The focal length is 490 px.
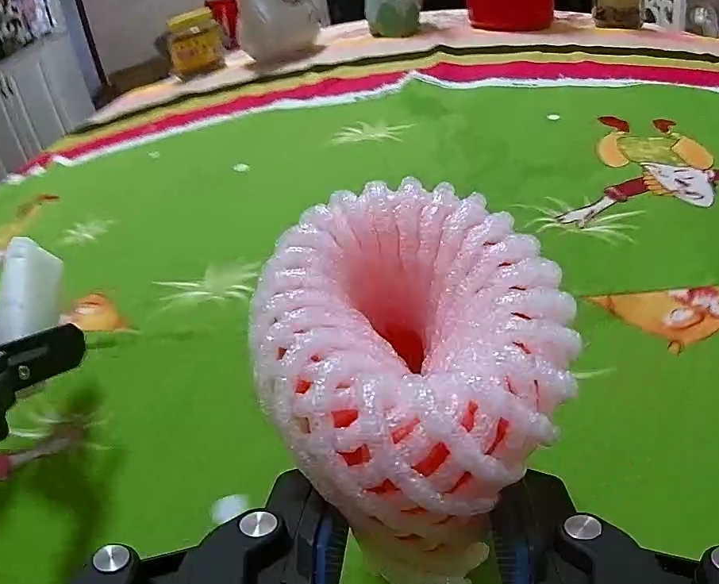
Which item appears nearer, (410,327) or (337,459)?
(337,459)

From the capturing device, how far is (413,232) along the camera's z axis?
111 millimetres

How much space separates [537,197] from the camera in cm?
27.6

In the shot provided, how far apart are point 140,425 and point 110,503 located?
0.132 feet

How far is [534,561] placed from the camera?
0.209ft

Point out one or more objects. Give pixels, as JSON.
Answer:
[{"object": "pink foam fruit net", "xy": [413, 345]}]

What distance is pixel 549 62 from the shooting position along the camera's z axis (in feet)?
1.601

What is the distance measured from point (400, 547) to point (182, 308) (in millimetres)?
209

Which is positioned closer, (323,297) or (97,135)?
(323,297)

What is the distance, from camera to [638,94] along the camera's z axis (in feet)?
1.285

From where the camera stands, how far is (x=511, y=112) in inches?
15.05

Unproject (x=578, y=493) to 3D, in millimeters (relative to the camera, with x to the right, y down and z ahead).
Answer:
(72, 68, 141)

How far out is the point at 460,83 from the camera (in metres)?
0.452

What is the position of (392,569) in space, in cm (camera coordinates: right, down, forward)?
(0.6, 6.0, 9.3)

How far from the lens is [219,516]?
0.531 feet

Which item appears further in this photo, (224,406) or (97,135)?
(97,135)

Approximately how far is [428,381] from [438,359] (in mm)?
15

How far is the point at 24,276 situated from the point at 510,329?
0.203 metres
